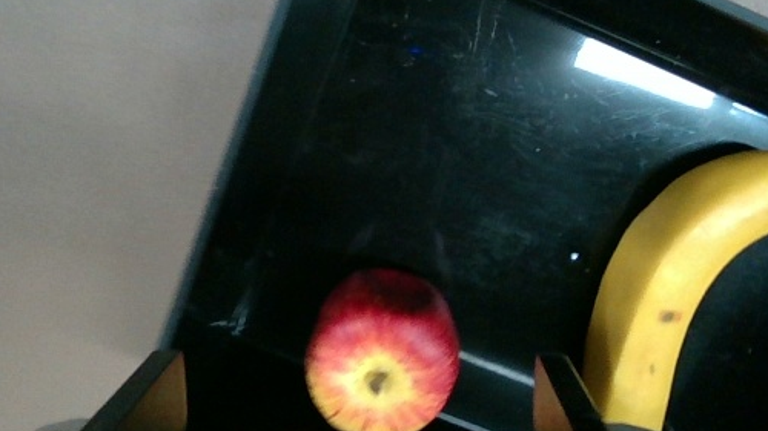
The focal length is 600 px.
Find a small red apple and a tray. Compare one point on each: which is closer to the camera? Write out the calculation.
Small red apple: pixel (383, 355), depth ~ 24.9 cm
Tray: pixel (481, 85), depth ~ 28.4 cm
Compare the depths: 24.9 < 28.4
Closer: small red apple
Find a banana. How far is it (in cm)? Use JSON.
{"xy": [734, 200], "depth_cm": 26.2}
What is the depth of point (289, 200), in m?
0.30
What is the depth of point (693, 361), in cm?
31.0
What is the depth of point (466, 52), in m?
0.28
